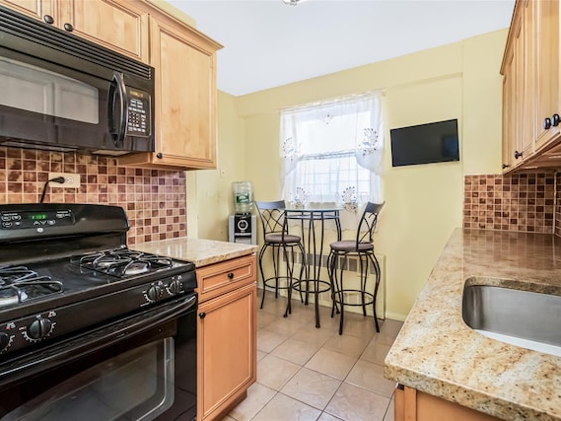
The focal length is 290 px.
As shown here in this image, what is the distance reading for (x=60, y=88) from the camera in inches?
48.3

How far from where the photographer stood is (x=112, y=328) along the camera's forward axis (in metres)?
1.02

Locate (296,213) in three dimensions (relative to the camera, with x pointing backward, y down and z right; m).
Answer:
(-3.45, 0.04, 0.19)

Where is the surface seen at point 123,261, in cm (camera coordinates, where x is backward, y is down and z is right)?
(-127, 22, -68)

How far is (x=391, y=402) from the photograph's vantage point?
1708mm

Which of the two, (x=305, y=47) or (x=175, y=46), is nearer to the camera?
(x=175, y=46)

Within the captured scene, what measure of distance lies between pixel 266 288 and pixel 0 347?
3.07 m

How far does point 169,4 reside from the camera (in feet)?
6.50

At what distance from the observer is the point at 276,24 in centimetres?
223

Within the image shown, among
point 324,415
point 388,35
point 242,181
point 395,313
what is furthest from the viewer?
point 242,181

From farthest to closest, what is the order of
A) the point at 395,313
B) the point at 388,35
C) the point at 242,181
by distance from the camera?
the point at 242,181 → the point at 395,313 → the point at 388,35

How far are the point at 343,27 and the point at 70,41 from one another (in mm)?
1849

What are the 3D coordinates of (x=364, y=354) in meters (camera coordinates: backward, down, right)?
(-2.25, 1.12, 0.65)

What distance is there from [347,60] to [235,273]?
238 cm

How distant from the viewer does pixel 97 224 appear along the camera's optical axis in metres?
1.53

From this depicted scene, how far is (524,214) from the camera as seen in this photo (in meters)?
2.26

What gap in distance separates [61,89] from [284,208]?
2413mm

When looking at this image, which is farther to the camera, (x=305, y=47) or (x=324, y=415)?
(x=305, y=47)

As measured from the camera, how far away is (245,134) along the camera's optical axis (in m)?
3.93

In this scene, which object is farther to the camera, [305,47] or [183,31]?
[305,47]

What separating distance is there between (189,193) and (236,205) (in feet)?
4.99

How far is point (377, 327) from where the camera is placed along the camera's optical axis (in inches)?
103

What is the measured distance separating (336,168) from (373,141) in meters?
0.48
